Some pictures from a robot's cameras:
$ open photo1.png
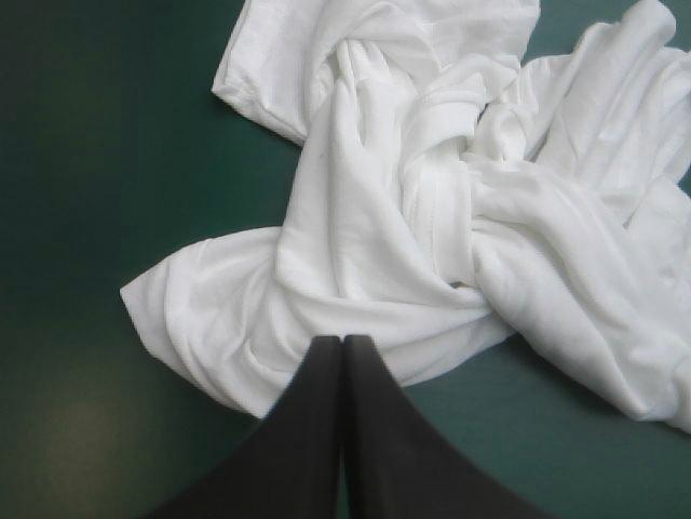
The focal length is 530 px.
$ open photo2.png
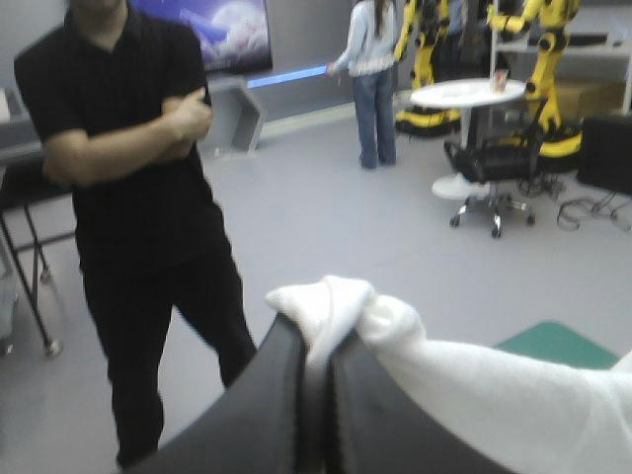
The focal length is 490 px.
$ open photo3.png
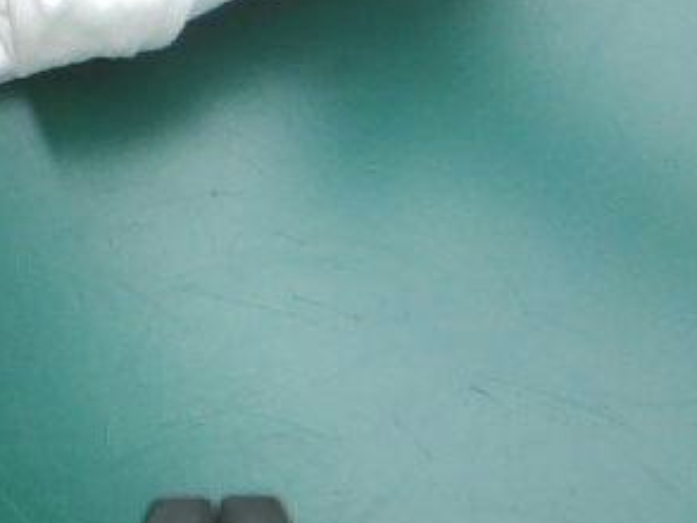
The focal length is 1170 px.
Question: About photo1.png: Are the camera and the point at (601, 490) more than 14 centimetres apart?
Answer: Yes

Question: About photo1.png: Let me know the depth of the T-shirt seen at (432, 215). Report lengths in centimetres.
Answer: The camera is 23.8 centimetres from the T-shirt seen at (432, 215).

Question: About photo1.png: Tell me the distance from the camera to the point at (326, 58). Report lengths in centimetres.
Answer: Estimated at 28.4 centimetres.

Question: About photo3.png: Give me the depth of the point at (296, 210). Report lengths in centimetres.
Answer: Looks like 36.7 centimetres.

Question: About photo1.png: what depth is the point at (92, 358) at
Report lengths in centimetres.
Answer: It's roughly 26.2 centimetres from the lens.

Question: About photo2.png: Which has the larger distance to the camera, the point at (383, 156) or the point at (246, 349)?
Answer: The point at (383, 156) is the farther one.

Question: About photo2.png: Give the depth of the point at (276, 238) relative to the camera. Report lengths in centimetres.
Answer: That's 321.7 centimetres.

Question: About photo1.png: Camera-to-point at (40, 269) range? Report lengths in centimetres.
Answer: The depth is 27.2 centimetres.

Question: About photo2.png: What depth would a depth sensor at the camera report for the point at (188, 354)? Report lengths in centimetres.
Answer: The camera is 232.3 centimetres from the point at (188, 354).

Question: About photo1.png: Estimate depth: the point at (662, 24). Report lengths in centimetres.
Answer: Approximately 28.2 centimetres.

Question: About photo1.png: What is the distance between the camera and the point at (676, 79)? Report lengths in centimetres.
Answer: Estimated at 29.7 centimetres.

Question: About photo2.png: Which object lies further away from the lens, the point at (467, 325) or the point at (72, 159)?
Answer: The point at (467, 325).

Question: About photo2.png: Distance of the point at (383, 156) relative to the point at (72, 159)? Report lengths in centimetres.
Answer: It's about 331.2 centimetres.

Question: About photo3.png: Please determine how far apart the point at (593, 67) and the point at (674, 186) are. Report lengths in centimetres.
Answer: Approximately 4.5 centimetres.

